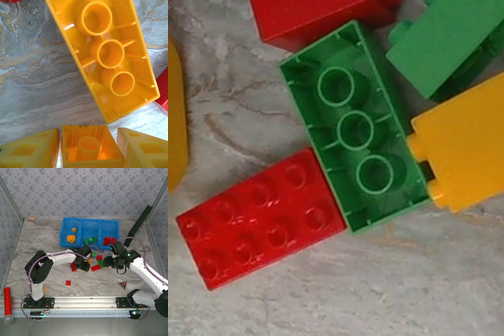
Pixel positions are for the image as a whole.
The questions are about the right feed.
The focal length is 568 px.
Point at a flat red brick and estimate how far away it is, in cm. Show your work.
Position in the image: (261, 219)
Edge pixels: (242, 182), (278, 259)
Size in the image = √((278 − 242)² + (259 − 182)²) = 85 px
Actual size ≈ 3.1 cm
Distance from the camera = focal length × actual size / size in the image = 568 × 3.1 / 85 = 20.7 cm
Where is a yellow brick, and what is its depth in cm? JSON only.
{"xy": [493, 135], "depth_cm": 16.6}
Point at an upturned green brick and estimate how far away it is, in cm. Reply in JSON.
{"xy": [353, 142], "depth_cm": 19.3}
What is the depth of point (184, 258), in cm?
24.2
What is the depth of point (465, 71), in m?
0.19
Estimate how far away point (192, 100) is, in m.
0.23
